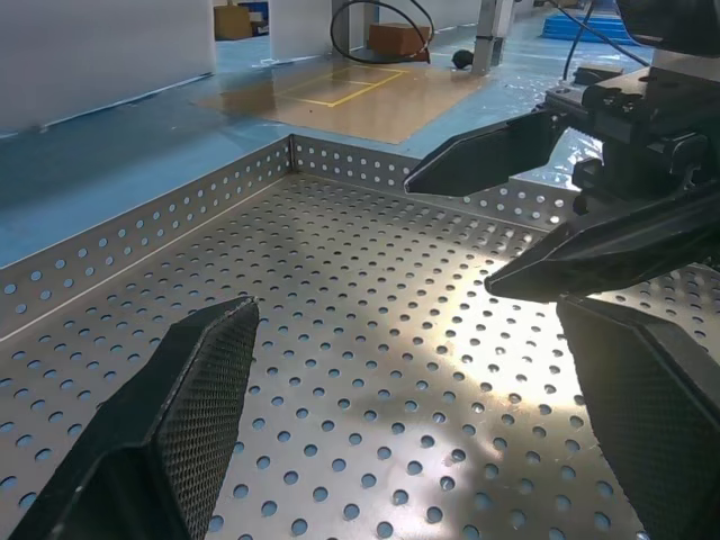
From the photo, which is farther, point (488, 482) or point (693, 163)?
point (488, 482)

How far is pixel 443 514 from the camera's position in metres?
0.181

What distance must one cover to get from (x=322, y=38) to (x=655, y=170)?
1041mm

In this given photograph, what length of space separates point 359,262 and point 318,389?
12.0 cm

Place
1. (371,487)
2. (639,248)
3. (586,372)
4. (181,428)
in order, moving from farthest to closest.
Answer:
(371,487)
(639,248)
(586,372)
(181,428)

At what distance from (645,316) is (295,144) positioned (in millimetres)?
422

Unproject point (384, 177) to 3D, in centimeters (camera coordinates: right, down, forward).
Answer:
(2.0, -9.0, 42.6)

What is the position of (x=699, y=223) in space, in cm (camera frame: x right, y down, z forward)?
(9.7, -1.4, 12.6)

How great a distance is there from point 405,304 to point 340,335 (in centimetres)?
5.1

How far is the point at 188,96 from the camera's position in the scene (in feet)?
2.456

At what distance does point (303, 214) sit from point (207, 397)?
0.333 m

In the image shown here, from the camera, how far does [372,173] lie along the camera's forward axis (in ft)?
1.413

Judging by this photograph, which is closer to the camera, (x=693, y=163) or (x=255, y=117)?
(x=693, y=163)

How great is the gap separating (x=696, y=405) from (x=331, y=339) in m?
0.215

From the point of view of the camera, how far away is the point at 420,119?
25.34 inches

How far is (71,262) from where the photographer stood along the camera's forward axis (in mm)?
288

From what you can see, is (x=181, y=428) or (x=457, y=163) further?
(x=457, y=163)

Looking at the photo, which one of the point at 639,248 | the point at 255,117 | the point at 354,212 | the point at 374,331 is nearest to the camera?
the point at 639,248

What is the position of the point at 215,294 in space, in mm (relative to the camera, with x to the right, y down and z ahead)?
(-102, 16, 303)

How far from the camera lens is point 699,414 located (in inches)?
2.44

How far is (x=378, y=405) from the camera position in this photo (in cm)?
22.7

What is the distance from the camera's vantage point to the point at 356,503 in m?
0.185

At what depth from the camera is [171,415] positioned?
6.1 centimetres
